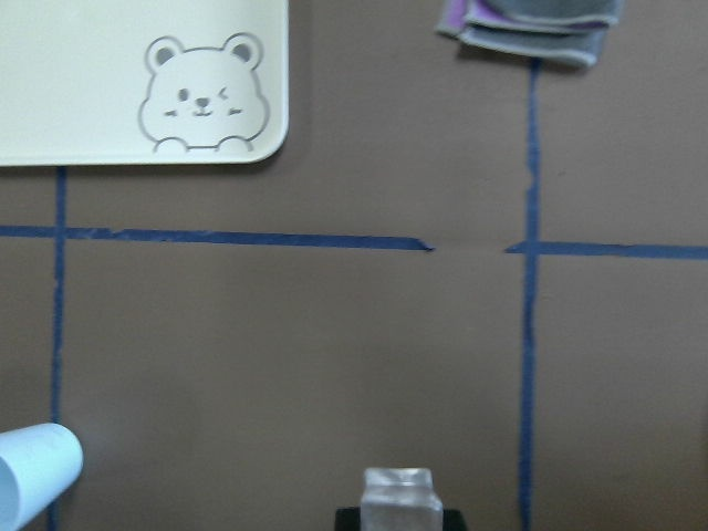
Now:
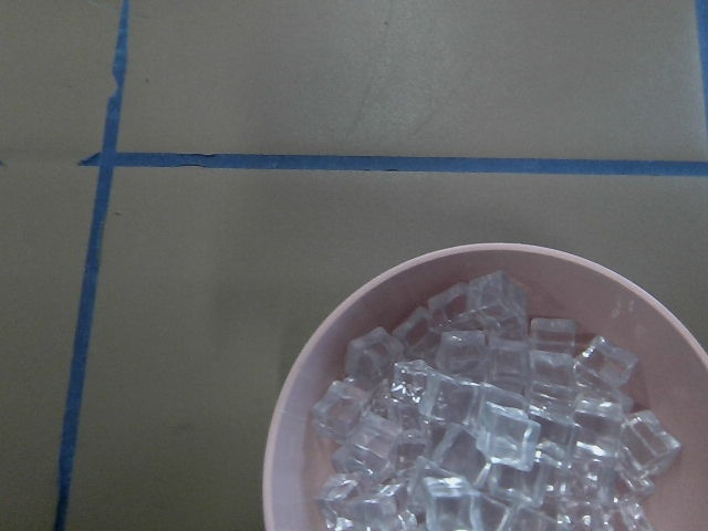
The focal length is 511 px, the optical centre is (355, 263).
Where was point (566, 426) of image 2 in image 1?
out of view
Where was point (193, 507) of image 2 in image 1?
out of view
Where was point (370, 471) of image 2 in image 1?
out of view
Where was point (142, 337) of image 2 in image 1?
[579, 403]
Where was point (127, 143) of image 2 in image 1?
[549, 233]
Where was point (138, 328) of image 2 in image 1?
[575, 395]
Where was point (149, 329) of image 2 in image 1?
[585, 396]
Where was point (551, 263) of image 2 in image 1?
out of view
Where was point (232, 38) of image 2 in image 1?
[641, 127]
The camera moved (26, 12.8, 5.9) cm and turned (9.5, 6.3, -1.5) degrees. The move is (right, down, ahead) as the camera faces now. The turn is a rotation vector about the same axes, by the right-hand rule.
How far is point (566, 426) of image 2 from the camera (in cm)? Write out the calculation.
Match in image 1: out of view, so can't triangulate
Depth ≈ 24.6 cm
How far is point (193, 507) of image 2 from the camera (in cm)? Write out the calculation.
Match in image 1: out of view, so can't triangulate
Depth ≈ 30.6 cm
